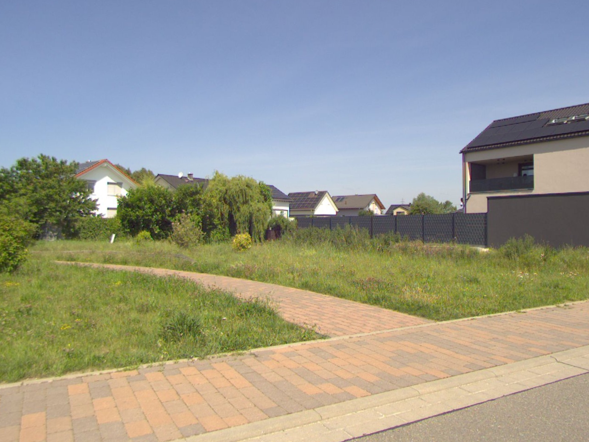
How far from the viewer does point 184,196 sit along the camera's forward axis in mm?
39527

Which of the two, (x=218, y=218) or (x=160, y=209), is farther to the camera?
(x=218, y=218)

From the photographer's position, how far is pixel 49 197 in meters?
34.3

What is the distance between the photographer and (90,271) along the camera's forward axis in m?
11.5

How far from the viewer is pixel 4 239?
11085mm

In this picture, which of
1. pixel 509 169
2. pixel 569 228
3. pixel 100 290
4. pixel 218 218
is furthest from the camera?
pixel 218 218

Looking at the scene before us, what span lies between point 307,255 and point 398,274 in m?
5.27

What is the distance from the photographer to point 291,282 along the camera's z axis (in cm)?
995

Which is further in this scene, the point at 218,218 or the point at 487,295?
the point at 218,218

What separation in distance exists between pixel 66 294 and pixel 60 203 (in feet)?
92.2

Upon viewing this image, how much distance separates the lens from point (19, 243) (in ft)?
37.4

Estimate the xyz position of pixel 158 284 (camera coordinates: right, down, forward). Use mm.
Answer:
(-2653, 1178, 8836)

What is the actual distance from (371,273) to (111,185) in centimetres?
4666

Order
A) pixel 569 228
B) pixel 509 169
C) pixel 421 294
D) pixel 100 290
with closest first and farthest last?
pixel 421 294, pixel 100 290, pixel 569 228, pixel 509 169

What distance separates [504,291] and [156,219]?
34.3 m

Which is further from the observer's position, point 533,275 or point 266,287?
point 533,275

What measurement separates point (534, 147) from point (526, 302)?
25625mm

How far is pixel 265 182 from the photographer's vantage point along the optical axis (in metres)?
47.5

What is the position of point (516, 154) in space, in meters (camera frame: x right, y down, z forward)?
(15.65, -4.49, 32.07)

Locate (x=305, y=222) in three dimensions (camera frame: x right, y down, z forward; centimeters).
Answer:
(104, 17, 4435)

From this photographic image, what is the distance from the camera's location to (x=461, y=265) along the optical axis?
40.7 feet

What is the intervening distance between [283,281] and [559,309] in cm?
525

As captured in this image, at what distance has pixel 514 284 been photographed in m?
9.31
